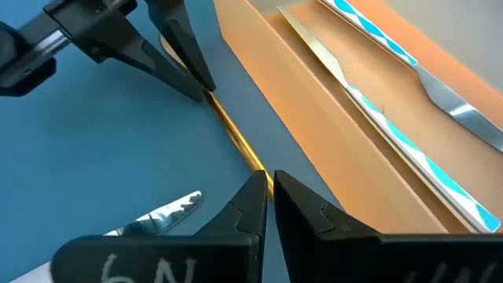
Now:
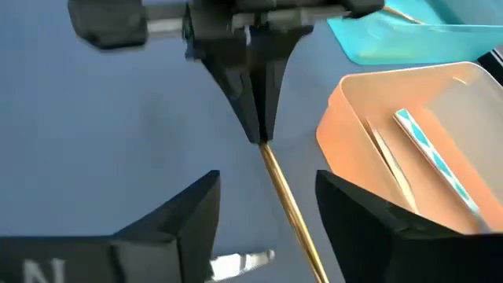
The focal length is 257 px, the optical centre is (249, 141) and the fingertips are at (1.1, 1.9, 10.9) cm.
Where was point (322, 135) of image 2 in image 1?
[231, 40]
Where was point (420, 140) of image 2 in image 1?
[345, 10]
